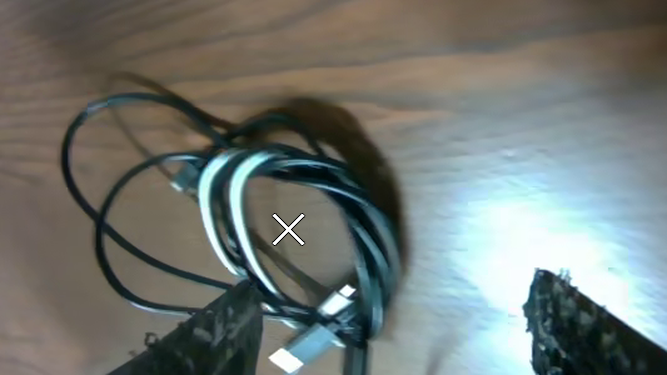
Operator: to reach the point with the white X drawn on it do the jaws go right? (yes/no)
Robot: no
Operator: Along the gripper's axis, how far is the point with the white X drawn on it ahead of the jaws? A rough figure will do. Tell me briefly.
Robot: 0.11 m.
